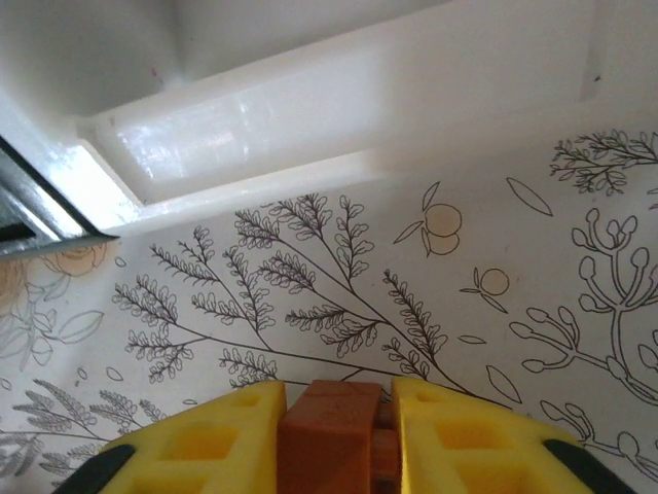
Q1. Find the depth of the point at <122, 92>.
A1. 0.093 meters

Q2. If I'm looking through this camera, how far away is the point at <338, 332>?
A2. 0.112 meters

Q3. how far apart the small orange-brown plastic brick at <331, 448> and the point at <145, 352>
A3. 0.077 meters

Q4. Check which of the white plastic tray wall at <308, 124> and the point at <238, 257> is farther from the camera.
A4. the point at <238, 257>

Q5. What is the distance between the camera and the small orange-brown plastic brick at <331, 448>?
A5. 0.080 meters

Q6. Measure how far the white plastic tray wall at <308, 124> and the point at <238, 257> are from each other.
A6. 0.058 meters

